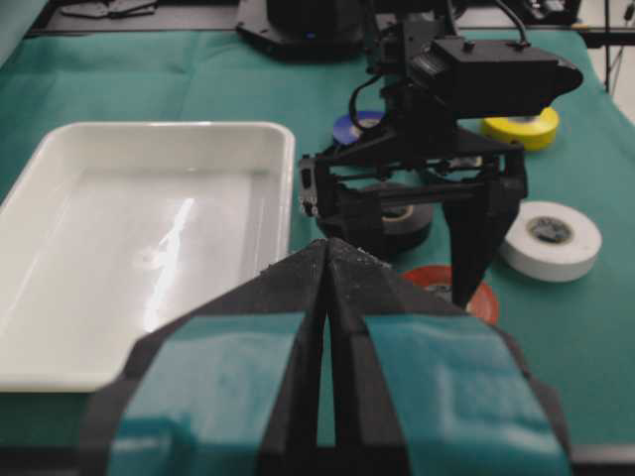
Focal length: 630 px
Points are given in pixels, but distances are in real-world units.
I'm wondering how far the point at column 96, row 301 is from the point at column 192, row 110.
Approximately 27.4 centimetres.
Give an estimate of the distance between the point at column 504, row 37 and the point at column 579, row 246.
Around 39.3 centimetres.
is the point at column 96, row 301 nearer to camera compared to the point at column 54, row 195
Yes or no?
Yes.
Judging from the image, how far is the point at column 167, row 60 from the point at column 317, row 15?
roughly 18.2 centimetres
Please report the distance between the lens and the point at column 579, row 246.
Depth: 46.0 centimetres.
